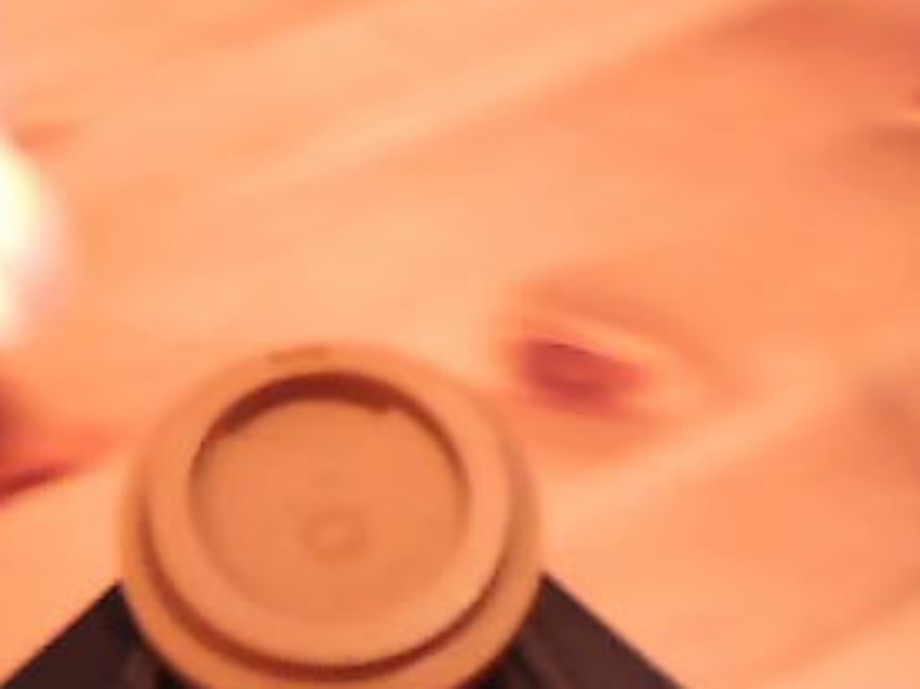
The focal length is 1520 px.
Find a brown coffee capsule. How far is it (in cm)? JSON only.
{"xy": [329, 533], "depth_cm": 10.7}
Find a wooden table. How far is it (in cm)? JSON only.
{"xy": [858, 265], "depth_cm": 29.7}
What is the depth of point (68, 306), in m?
0.302
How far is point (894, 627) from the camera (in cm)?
24.6
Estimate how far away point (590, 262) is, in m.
0.302
